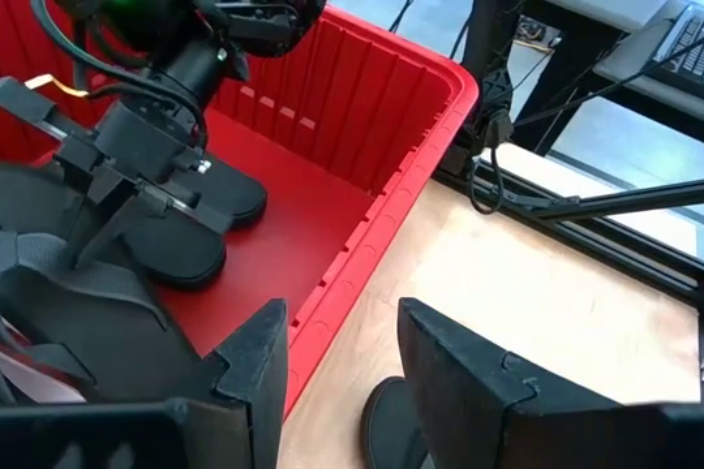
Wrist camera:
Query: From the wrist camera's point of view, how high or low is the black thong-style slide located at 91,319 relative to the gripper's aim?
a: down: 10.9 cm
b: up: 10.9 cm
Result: a
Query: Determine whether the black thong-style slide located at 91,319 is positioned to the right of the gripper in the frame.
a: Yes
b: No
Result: b
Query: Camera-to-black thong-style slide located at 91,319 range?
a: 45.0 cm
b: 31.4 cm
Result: b
